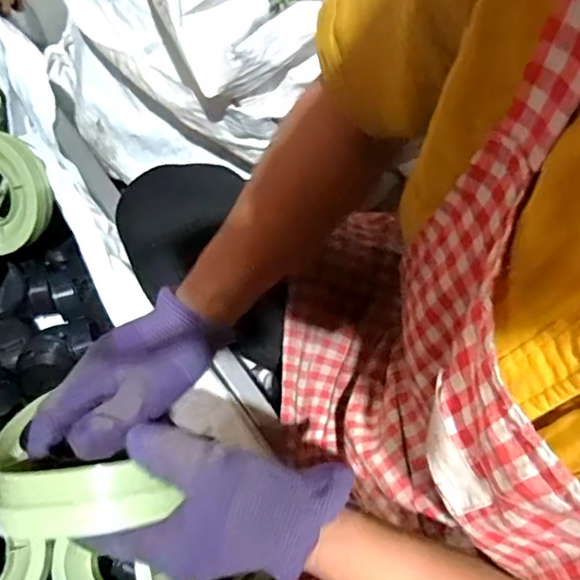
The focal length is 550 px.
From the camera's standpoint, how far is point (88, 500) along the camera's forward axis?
0.27m

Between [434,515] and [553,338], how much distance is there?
7.32 inches

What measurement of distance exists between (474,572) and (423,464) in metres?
0.10

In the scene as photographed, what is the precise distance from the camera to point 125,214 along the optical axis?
0.49 m

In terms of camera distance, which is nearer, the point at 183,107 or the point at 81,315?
the point at 183,107

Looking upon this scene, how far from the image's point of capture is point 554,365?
0.21m

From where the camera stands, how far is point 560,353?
0.21m

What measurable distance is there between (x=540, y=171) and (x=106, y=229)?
460mm

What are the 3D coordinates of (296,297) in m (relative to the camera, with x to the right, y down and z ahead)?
(0.005, 0.010, 0.455)

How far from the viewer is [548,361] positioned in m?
0.22

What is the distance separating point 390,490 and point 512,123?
243 millimetres

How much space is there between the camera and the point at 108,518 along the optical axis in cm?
27.4

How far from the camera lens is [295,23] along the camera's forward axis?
0.48 m

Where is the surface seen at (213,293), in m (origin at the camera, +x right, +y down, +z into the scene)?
(-0.047, 0.005, 0.338)

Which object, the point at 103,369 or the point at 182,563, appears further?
the point at 103,369

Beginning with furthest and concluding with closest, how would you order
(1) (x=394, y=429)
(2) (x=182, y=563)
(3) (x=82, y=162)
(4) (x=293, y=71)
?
(3) (x=82, y=162) > (4) (x=293, y=71) > (1) (x=394, y=429) > (2) (x=182, y=563)

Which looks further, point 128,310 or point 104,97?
point 104,97

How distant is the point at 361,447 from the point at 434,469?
0.14 m

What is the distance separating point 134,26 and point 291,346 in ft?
1.24

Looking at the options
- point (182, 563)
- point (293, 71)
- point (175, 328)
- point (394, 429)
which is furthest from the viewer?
point (293, 71)

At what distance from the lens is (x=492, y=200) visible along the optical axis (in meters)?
0.24

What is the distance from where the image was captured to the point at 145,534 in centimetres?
27.6

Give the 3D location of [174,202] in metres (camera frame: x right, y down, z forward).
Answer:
(-0.101, -0.072, 0.485)
